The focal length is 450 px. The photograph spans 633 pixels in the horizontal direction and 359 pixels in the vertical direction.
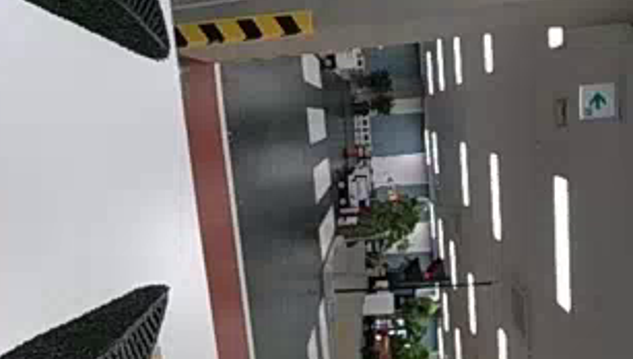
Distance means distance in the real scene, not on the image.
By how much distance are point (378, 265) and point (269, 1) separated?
6616 millimetres

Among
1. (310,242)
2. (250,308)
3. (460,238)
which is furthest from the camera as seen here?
(460,238)

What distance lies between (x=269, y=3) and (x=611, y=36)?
238.9 centimetres

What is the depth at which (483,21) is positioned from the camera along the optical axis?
7.602 ft

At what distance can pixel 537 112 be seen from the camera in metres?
4.479

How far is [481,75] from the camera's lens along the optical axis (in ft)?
21.626

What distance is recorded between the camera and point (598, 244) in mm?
3392

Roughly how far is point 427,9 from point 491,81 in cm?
454.0

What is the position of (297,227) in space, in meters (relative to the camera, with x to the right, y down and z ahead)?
(-0.213, 0.583, 5.438)

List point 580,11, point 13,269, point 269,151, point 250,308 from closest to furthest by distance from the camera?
1. point 13,269
2. point 580,11
3. point 250,308
4. point 269,151

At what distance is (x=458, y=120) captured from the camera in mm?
7883

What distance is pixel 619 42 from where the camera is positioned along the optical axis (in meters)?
2.804

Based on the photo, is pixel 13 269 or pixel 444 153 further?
pixel 444 153

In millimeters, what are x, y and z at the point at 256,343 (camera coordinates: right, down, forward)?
(-458, 1274, 3527)

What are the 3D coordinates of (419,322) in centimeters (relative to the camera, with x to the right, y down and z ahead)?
(206.3, 285.6, 881.9)

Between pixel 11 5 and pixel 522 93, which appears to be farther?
pixel 522 93

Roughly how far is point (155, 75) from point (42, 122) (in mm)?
220

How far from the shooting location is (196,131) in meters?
2.739

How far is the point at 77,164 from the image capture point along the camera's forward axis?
43.4 cm

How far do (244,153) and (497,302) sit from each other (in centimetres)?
484.8

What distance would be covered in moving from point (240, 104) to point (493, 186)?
424.2 cm

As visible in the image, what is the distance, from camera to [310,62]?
722.1 cm

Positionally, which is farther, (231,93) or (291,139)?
(291,139)
